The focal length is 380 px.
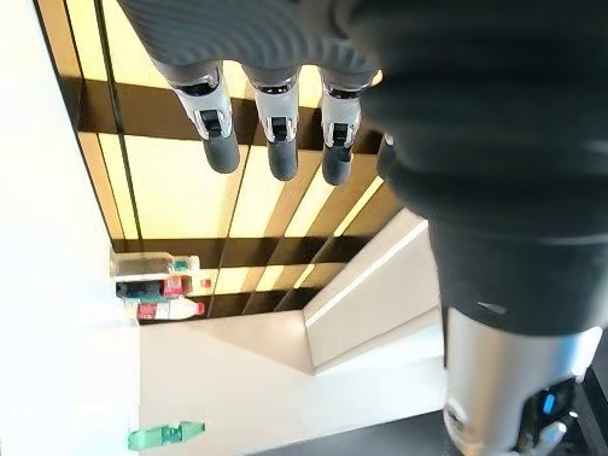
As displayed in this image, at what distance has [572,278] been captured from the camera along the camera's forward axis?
63 mm

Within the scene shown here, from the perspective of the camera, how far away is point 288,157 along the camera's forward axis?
0.195m

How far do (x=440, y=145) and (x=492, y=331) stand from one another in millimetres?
39

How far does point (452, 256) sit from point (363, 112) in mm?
33

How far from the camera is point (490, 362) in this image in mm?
77

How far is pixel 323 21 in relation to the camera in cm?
6.7

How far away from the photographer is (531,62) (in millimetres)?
51

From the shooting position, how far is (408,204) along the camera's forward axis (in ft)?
0.240

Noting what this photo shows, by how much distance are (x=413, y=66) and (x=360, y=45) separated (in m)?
0.011

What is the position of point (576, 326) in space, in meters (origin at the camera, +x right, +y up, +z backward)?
(0.049, -0.018, -0.067)

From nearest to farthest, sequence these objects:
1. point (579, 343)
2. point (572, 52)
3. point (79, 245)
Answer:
point (572, 52), point (579, 343), point (79, 245)

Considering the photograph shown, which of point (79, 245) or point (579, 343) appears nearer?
point (579, 343)

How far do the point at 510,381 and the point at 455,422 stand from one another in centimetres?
2.7

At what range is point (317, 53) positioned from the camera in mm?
86

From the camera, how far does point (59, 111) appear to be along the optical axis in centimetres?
67.9

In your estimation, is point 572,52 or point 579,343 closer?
point 572,52

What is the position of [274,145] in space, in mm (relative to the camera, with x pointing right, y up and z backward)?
(-14, 39, -183)

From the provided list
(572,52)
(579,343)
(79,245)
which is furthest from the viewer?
(79,245)

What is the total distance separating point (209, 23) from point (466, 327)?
82mm

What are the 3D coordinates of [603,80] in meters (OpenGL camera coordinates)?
(0.038, 0.019, -0.048)

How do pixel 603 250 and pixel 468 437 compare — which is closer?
pixel 603 250

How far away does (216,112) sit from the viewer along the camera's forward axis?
14.5 centimetres
